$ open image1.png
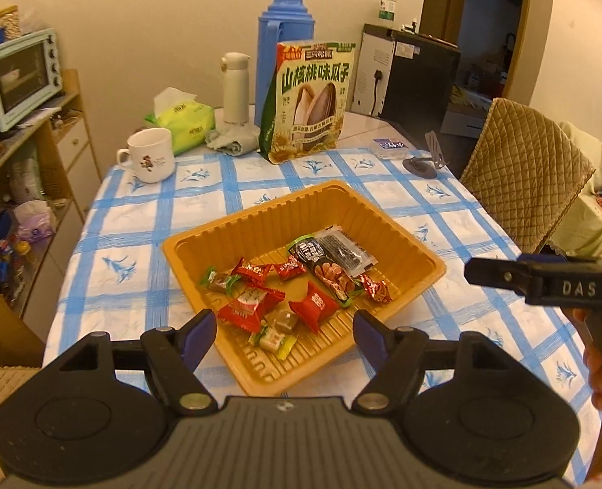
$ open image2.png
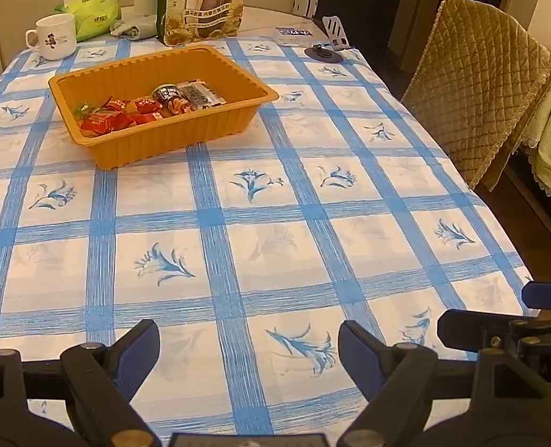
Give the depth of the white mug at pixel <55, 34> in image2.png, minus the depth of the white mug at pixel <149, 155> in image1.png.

16.4 centimetres

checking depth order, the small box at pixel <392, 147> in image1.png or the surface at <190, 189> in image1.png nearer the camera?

the surface at <190, 189> in image1.png

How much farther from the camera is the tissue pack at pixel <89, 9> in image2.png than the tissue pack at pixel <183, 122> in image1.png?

15.8 centimetres

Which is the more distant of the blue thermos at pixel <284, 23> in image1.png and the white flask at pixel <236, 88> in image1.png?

the white flask

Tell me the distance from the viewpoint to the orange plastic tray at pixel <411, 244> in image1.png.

36.9 centimetres

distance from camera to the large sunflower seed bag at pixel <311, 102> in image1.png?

54.1 centimetres

